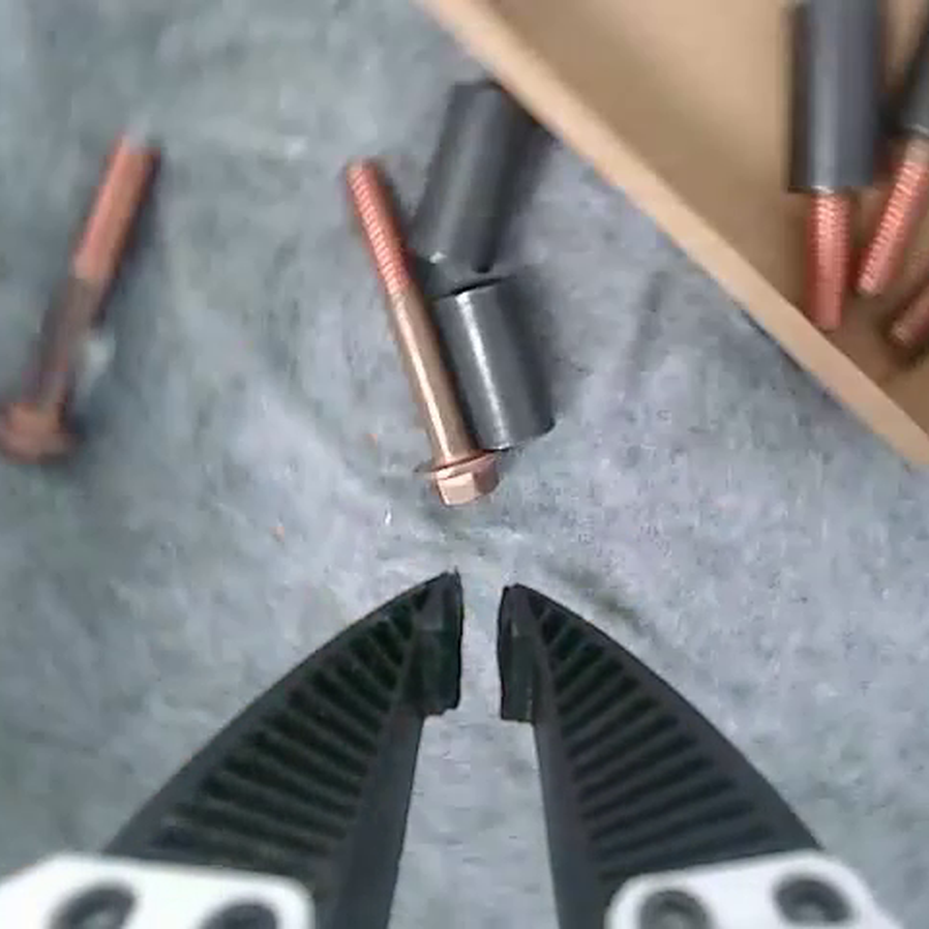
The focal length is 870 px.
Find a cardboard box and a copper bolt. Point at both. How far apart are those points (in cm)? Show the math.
Cardboard box: pixel (662, 91), depth ≈ 18.5 cm
Copper bolt: pixel (461, 469), depth ≈ 19.7 cm
Gap in the image plane ≈ 9.1 cm
Depth gap = 19.7 - 18.5 = 1.2 cm
Straight-line distance = √(gap in the image plane² + depth gap²) = √(9.1² + 1.2²) = 9.2 cm
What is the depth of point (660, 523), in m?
0.212
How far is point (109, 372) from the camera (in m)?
0.207
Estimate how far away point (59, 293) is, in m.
0.201
